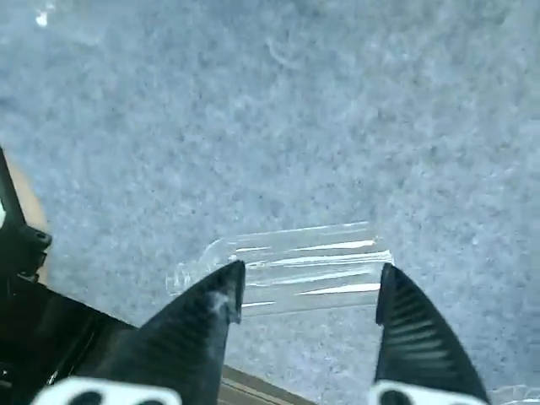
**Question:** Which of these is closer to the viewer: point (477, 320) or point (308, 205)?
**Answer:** Point (308, 205).

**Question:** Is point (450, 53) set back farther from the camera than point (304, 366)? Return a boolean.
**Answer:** False

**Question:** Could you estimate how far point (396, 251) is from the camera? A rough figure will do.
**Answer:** 21 centimeters.

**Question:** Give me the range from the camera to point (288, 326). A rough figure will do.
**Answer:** 23 centimeters.

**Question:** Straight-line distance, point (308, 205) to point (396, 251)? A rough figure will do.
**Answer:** 6 centimeters.

